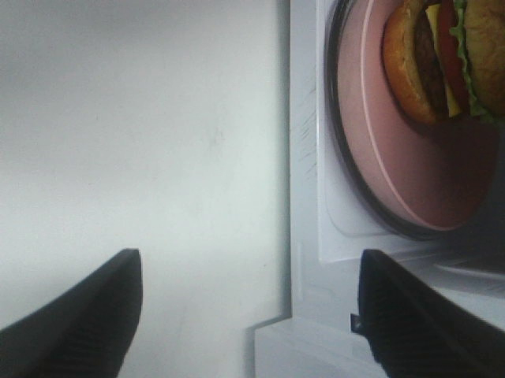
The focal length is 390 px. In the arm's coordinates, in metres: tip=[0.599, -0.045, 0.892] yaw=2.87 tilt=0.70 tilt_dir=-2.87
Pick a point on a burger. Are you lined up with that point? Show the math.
Burger: at (417, 63)
Where the gripper would land if lowered vertically: (108, 221)
Gap right in the picture ≈ 0.198 m
Gap up in the picture ≈ 0.108 m
Picture right, in the arm's axes = (cos(yaw), sin(yaw)) = (cos(2.87), sin(2.87)) = (-0.963, 0.268)
Picture up, in the arm's axes = (-sin(yaw), cos(yaw)) = (-0.268, -0.963)
Move = gap right × picture right + gap up × picture up = 0.198 × (-0.963, 0.268) + 0.108 × (-0.268, -0.963) = (-0.220, -0.051) m
Target = tip + move = (0.599, -0.045) + (-0.220, -0.051) = (0.379, -0.096) m
Length of the move = √((-0.220)² + (-0.051)²) = 0.226 m
Lined up (within 0.02 m)? 0.226 ≥ 0.02, so no
